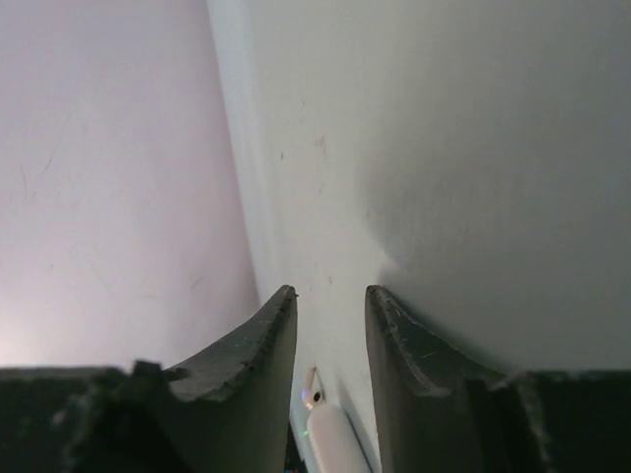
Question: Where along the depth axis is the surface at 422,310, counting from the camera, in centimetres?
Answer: about 11.4 centimetres

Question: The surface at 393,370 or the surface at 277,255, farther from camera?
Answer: the surface at 277,255

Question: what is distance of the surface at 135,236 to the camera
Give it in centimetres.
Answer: about 80.6 centimetres

